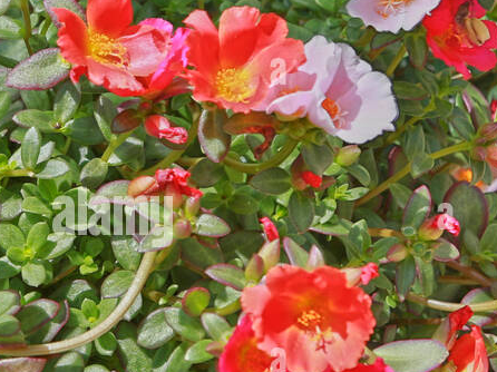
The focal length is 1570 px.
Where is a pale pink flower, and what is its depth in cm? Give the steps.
Pixel: (339, 94)
Edge pixels: (291, 72), (393, 118)
Size in pixels = sqrt((393 - 291)^2 + (118 - 72)^2) = 112 px
Physical size: about 3.7 cm
Distance = focal length * physical size / size in pixels = 1570 * 3.7 / 112 = 51.9 cm
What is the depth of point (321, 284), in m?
0.450
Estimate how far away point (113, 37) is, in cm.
51.0
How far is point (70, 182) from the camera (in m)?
0.536
